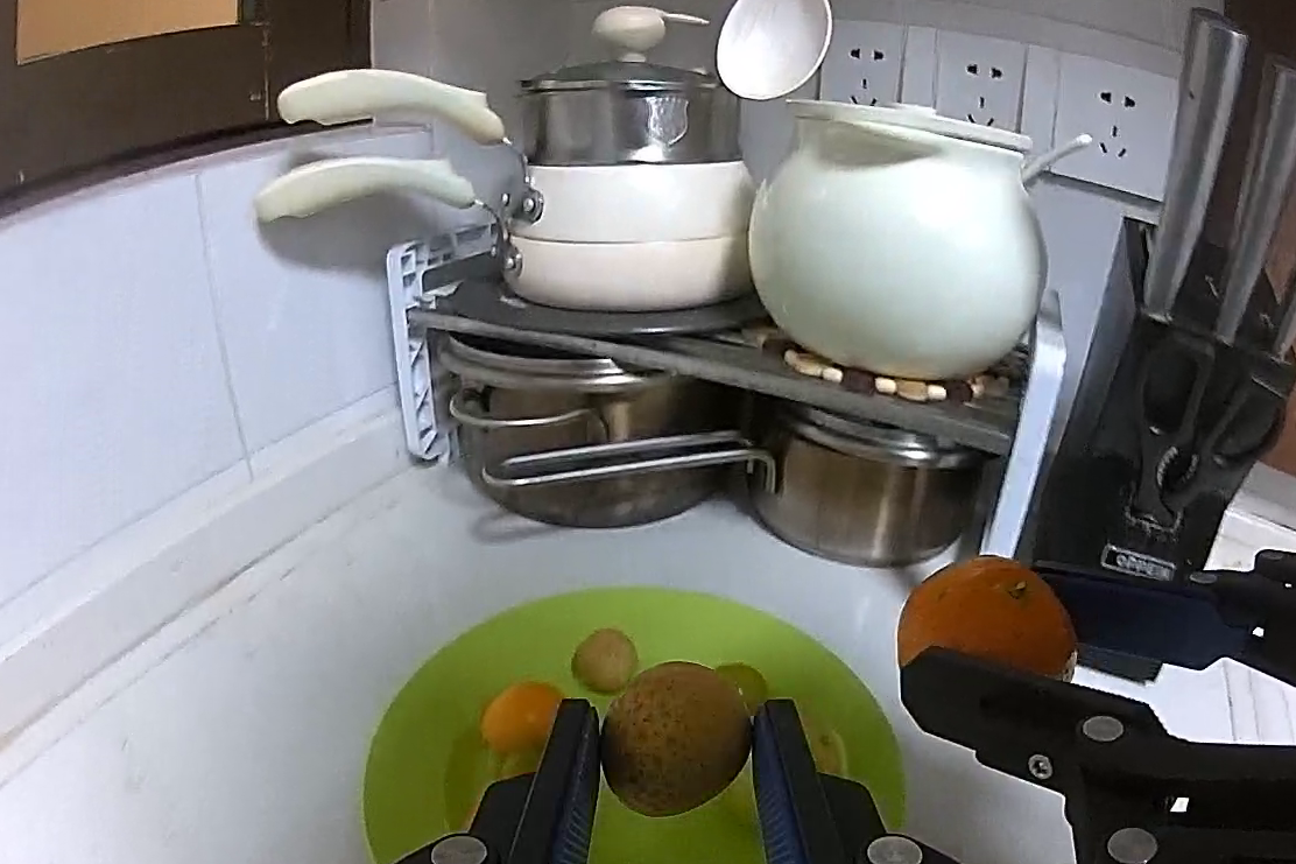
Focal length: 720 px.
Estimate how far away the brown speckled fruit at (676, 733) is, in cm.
12.2
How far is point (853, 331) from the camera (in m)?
0.314
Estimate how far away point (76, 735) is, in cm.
27.0
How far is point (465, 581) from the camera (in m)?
0.403
